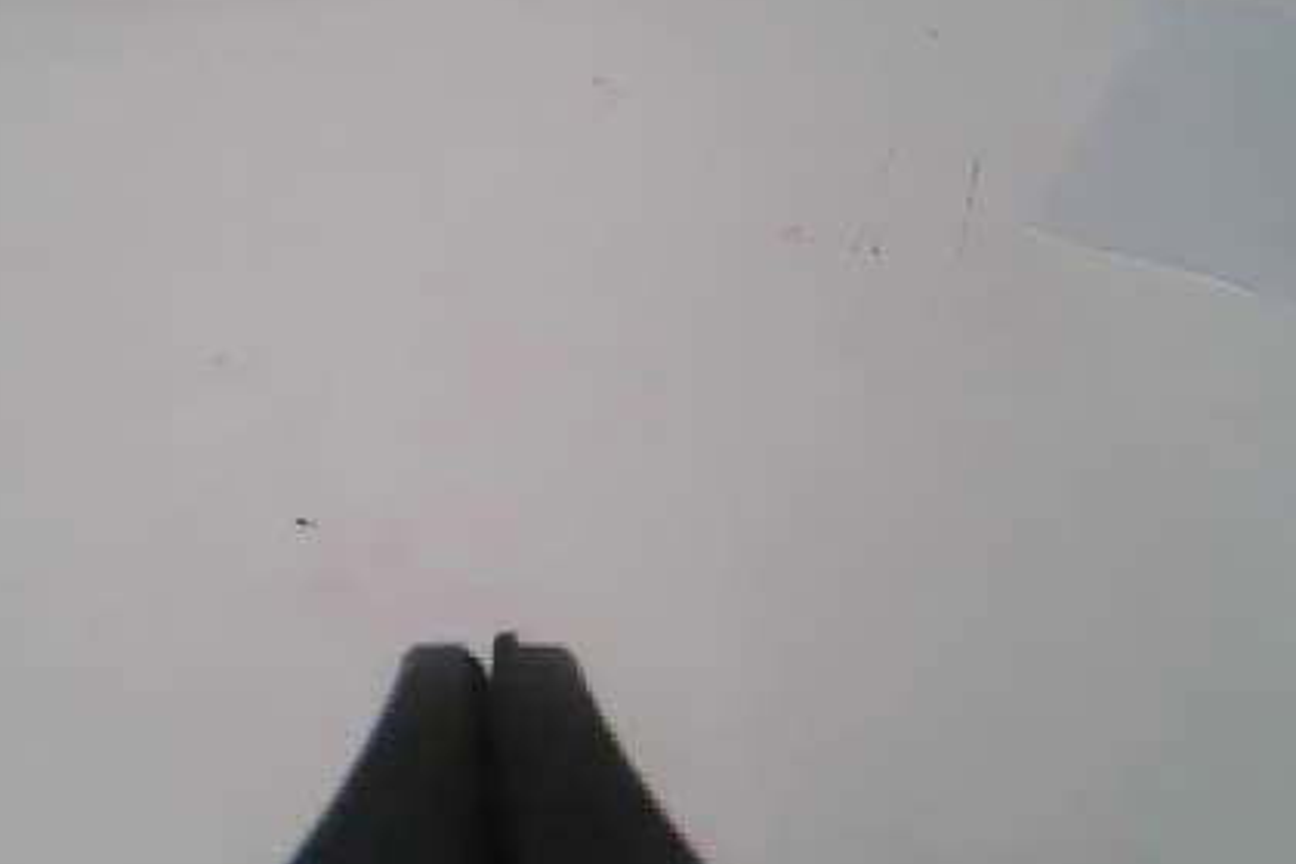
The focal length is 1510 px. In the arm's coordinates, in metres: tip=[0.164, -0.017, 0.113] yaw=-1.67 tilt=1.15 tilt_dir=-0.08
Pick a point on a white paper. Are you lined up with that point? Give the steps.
White paper: at (1288, 158)
Where the gripper would land if lowered straight down: below the image
Error right in the image ≈ 0.183 m
Error up in the image ≈ 0.218 m
Image right, in the arm's axes = (cos(yaw), sin(yaw)) = (cos(-1.67), sin(-1.67)) = (-0.099, -0.995)
Image up, in the arm's axes = (-sin(yaw), cos(yaw)) = (0.995, -0.099)
Move = error right · image right + error up · image up = 0.183 · (-0.099, -0.995) + 0.218 · (0.995, -0.099) = (0.199, -0.204) m
New position = tip + move = (0.164, -0.017) + (0.199, -0.204) = (0.363, -0.221) m
Distance to move = √(0.199² + (-0.204)²) = 0.285 m
Lined up (within 0.02 m)? 0.285 ≥ 0.02, so no
